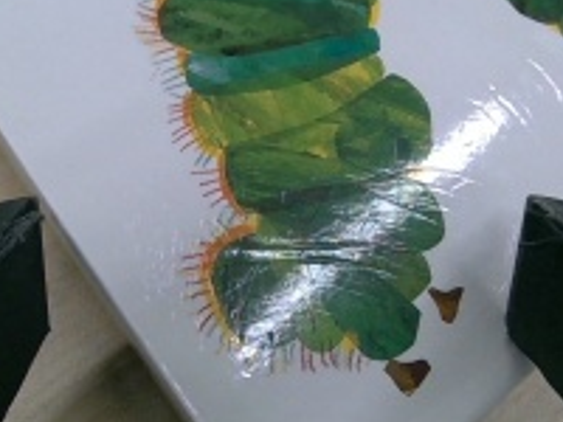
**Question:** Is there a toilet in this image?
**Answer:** Nope.

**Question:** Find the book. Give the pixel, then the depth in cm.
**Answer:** <364, 130>, 9.7 cm

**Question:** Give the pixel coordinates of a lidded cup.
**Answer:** Not in the image.

